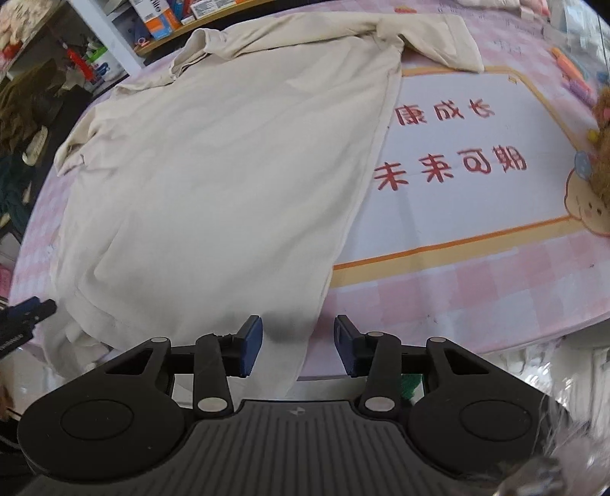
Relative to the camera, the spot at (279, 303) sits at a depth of 7.2 inches.
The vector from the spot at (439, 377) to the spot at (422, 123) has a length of 8.5 inches.
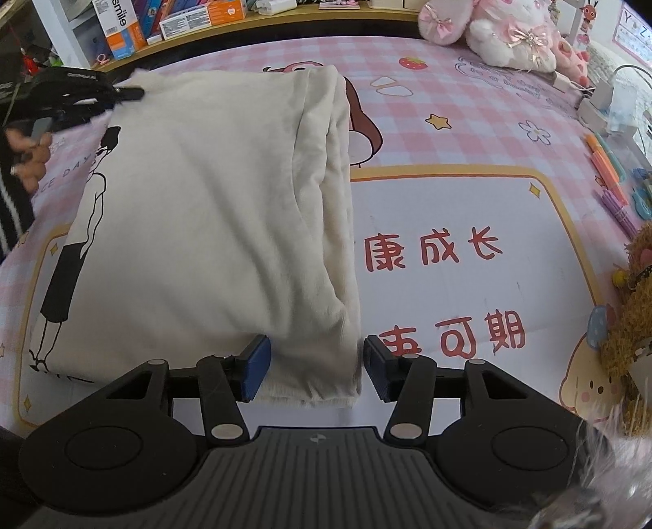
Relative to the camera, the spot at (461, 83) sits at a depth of 11.3 inches.
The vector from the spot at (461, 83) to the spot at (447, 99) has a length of 2.3 inches.
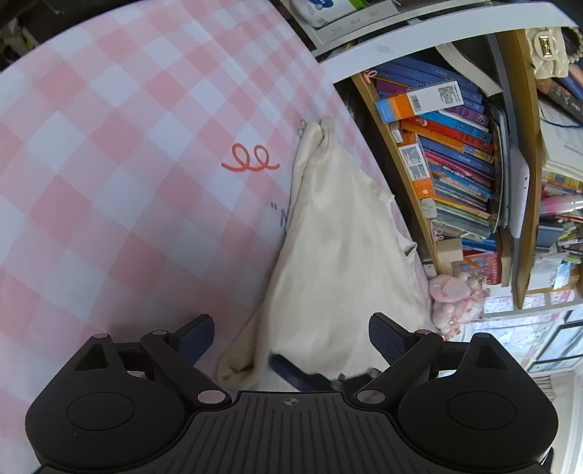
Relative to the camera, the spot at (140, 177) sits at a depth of 4.6 inches.
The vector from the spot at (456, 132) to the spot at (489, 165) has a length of 4.7 inches.
